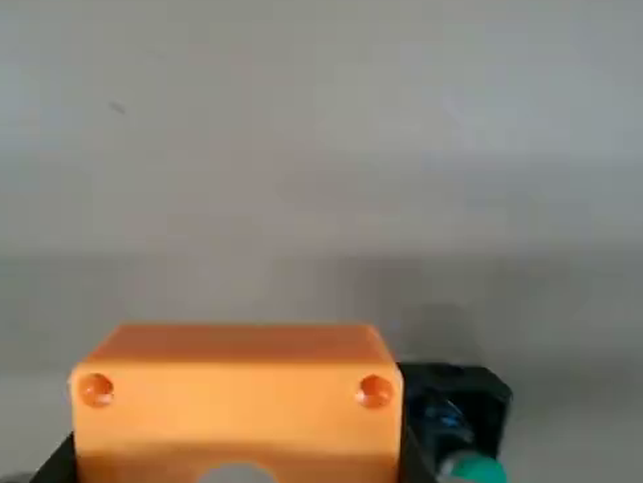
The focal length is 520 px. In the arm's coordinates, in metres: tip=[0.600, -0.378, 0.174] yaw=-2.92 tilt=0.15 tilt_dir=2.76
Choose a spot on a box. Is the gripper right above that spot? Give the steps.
Box: at (236, 442)
Where the gripper would land: (233, 286)
Gap right in the image ≈ -0.004 m
Gap up in the image ≈ 0.017 m (measured in the arm's xy plane; from this camera angle, the point appears below the landing spot)
Image right, in the arm's axes = (cos(yaw), sin(yaw)) = (cos(-2.92), sin(-2.92)) = (-0.976, -0.220)
Image up, in the arm's axes = (-sin(yaw), cos(yaw)) = (0.220, -0.976)
Move = gap right * image right + gap up * image up = -0.004 * (-0.976, -0.220) + 0.017 * (0.220, -0.976) = (0.008, -0.016) m
Goal = tip + move = (0.600, -0.378) + (0.008, -0.016) = (0.608, -0.394) m
Length of the move = sqrt(0.008^2 + (-0.016)^2) = 0.018 m
Lined up (within 0.02 m)? 0.018 < 0.02, so yes
